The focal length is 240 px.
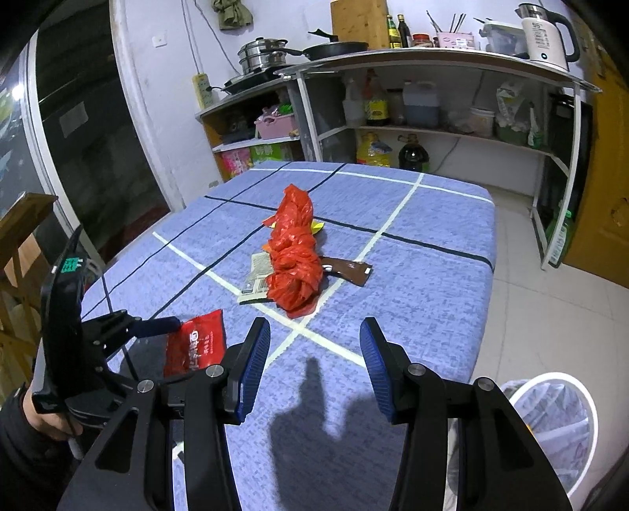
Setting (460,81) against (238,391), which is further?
(460,81)

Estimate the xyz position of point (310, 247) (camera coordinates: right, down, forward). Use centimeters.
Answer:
(-0.2, -1.5, 22.6)

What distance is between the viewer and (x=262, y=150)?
1.139 meters

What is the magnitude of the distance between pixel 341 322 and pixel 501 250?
2.976ft

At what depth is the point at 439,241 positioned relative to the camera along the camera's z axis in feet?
0.826

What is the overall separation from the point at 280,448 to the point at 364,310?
0.434 feet

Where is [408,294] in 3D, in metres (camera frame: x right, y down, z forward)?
(0.087, 0.028, 0.209)

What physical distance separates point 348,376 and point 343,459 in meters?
0.064

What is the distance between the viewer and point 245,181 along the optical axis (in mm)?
548

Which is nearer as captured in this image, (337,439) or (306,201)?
(337,439)

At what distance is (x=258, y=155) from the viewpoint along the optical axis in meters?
1.173

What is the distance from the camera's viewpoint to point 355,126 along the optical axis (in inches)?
39.97

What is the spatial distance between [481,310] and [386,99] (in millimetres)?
1073

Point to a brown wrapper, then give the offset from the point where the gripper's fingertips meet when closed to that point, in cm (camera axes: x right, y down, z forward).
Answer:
(346, 271), offset (3.2, -2.9, 10.9)

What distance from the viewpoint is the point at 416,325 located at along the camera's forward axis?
0.182m

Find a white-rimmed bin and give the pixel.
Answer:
(550, 425)

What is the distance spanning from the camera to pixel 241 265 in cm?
29.4

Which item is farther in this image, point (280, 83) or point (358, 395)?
point (280, 83)

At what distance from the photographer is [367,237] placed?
11.20 inches
